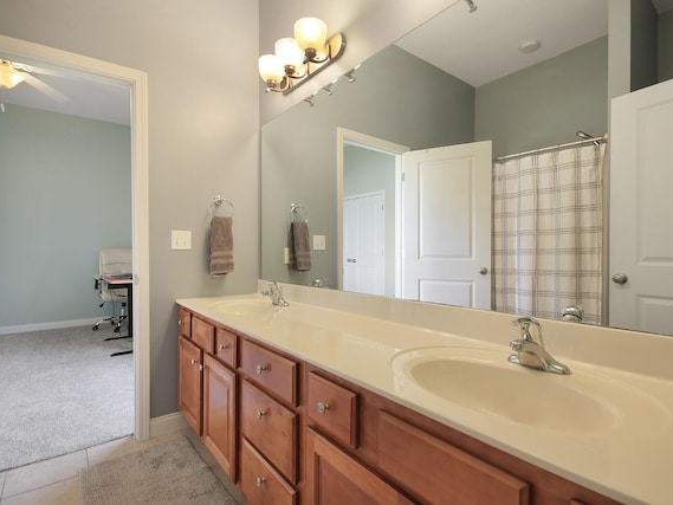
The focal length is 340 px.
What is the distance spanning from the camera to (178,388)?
2.04m

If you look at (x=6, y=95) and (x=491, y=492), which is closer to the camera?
(x=491, y=492)

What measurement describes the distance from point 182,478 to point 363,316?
1.17m

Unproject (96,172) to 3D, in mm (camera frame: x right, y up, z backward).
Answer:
(-3340, 1119, -4649)

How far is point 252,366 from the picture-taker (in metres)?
1.25

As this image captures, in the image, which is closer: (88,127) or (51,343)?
(51,343)

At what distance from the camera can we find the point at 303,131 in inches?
79.4

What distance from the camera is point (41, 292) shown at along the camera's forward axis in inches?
168

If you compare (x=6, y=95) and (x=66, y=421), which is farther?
(x=6, y=95)

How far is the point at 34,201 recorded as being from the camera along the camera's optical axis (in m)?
4.22

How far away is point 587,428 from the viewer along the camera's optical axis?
27.9 inches

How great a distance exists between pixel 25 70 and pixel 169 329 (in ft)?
8.80

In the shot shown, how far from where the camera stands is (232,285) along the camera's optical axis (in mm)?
2246

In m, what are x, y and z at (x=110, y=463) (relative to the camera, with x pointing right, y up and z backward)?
(-1.16, -1.08, -1.71)

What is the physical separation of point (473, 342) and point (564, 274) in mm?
330

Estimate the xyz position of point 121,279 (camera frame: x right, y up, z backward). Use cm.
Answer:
(-251, -32, -390)

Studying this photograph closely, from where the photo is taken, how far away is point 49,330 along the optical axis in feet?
14.0

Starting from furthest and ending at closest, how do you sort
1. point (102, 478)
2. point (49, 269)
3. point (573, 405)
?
point (49, 269)
point (102, 478)
point (573, 405)

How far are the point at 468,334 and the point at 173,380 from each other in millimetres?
1760

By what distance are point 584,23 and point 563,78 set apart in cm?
15

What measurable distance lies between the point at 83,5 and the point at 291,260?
1.74 meters

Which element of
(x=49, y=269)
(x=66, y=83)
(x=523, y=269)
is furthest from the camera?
(x=49, y=269)

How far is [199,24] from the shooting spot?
211 centimetres
